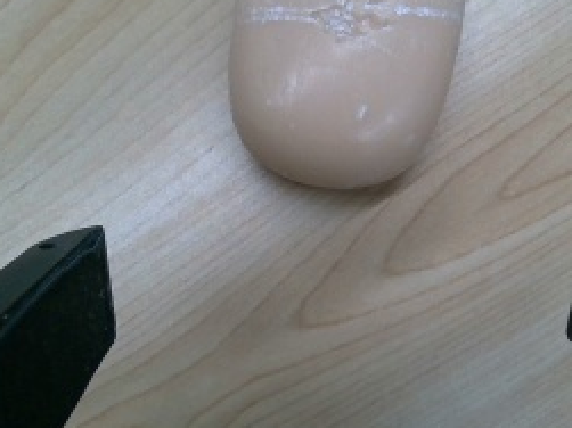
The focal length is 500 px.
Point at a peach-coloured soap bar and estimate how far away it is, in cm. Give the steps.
Location: (342, 83)
Endpoints: (229, 77), (450, 77)
Size in pixels = 450 - 229 = 221 px
Physical size ≈ 5.5 cm
Depth = focal length × physical size / size in pixels = 500 × 5.5 / 221 = 12.4 cm
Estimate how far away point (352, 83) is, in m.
0.117
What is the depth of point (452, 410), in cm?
14.0
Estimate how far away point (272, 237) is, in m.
0.143
